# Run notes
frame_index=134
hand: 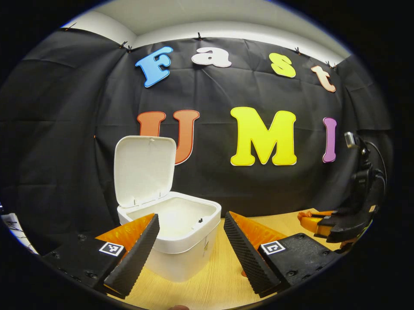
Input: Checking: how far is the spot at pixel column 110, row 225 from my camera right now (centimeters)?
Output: 54.8cm.
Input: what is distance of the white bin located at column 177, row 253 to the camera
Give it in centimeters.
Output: 17.1cm.
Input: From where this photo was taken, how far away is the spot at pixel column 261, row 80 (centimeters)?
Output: 59.1cm.
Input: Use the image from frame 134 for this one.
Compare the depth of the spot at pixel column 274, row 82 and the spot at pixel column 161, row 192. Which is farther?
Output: The spot at pixel column 274, row 82.
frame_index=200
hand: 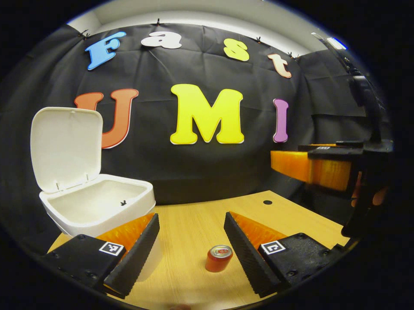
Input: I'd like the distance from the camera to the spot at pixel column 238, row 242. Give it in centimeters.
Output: 9.0cm.
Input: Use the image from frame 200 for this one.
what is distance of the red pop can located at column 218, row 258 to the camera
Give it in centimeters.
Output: 23.4cm.
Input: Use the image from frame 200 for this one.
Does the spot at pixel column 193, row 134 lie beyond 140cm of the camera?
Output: No.
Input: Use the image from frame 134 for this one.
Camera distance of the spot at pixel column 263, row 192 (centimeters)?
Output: 61.6cm.
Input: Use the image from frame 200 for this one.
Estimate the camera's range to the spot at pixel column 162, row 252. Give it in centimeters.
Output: 30.8cm.
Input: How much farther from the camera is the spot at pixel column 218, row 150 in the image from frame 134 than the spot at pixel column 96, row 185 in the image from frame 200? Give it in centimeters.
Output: 34.6cm.
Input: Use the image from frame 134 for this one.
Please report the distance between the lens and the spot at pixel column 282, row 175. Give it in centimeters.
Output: 61.1cm.
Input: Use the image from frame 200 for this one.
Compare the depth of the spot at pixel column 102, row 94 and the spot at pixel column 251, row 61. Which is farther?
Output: The spot at pixel column 251, row 61.
